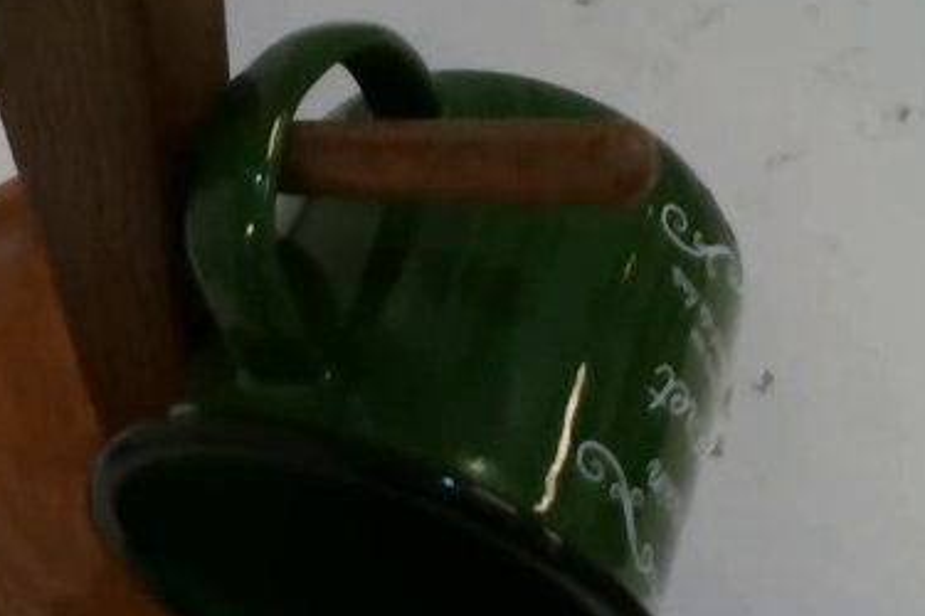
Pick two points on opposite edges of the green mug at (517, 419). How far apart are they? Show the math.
Actual size ≈ 7.3 cm
Endpoints: (216, 321), (695, 477)
Size in pixels = √((695 - 216)² + (477 - 321)²) = 504 px
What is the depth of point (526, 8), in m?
0.384
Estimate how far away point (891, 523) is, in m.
0.329
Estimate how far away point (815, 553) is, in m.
0.326
